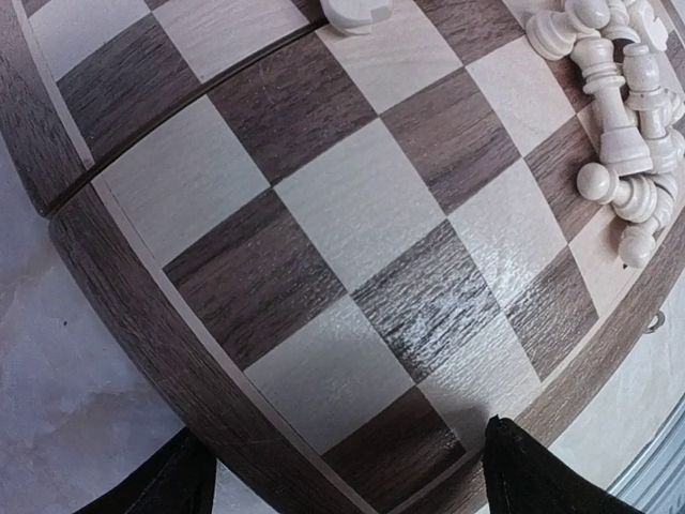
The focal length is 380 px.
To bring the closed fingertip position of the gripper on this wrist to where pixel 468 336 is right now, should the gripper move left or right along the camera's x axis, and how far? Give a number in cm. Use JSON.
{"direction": "right", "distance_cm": 3.1}

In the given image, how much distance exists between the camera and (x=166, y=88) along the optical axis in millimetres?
76

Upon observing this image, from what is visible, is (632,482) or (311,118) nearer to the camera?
(311,118)

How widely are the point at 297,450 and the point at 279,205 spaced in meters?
0.059

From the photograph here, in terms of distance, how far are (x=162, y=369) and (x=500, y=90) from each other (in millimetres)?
113

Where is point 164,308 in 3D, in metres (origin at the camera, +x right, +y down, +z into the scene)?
(-0.040, 0.011, 0.078)

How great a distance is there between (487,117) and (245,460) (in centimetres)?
10.8

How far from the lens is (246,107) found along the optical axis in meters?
0.080

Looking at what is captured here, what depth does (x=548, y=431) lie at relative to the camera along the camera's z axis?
101 millimetres

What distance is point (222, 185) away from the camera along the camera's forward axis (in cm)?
7.9

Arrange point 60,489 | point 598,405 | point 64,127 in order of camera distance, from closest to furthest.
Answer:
point 64,127 < point 60,489 < point 598,405

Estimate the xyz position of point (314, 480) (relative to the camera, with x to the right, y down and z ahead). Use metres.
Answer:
(-0.008, 0.057, 0.086)

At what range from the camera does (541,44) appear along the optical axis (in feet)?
0.305

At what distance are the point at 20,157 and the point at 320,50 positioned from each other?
8.1 cm

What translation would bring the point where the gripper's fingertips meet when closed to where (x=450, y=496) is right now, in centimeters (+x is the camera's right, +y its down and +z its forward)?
(3.1, 2.0, 0.0)

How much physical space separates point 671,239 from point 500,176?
9.4cm

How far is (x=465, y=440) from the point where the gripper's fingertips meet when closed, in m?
0.033

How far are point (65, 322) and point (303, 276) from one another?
0.080 meters

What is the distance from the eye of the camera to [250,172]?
3.17 inches

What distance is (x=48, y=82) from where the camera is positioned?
0.226 ft

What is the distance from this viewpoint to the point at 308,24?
3.21 inches

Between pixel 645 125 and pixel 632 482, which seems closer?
pixel 645 125

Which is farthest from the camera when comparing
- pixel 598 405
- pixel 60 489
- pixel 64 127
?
pixel 598 405

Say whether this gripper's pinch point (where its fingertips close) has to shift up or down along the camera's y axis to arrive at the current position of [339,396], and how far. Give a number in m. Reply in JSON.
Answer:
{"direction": "up", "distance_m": 0.018}

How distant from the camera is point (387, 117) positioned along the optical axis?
0.086 m

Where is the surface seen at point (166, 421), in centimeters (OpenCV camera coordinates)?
(-5.5, 5.1, 10.1)
